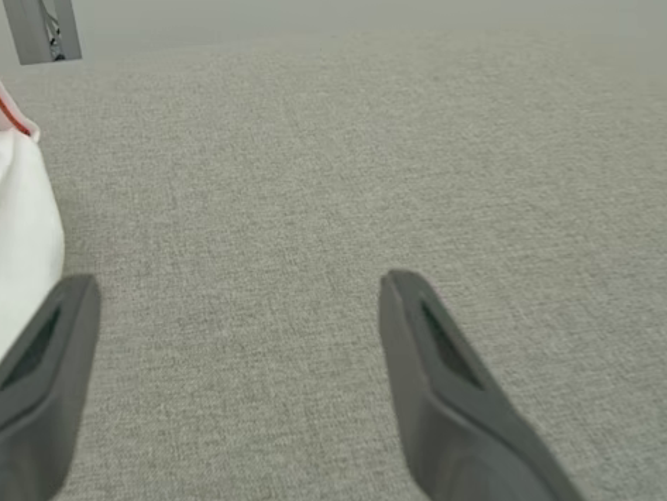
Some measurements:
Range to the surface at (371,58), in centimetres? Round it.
~43 centimetres
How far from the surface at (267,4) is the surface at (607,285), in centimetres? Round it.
~57 centimetres
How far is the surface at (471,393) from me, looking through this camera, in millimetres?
~84 millimetres
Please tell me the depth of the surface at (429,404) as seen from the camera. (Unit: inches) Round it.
~3 inches
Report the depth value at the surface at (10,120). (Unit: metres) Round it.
~0.23 metres
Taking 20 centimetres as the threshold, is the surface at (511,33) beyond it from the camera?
yes
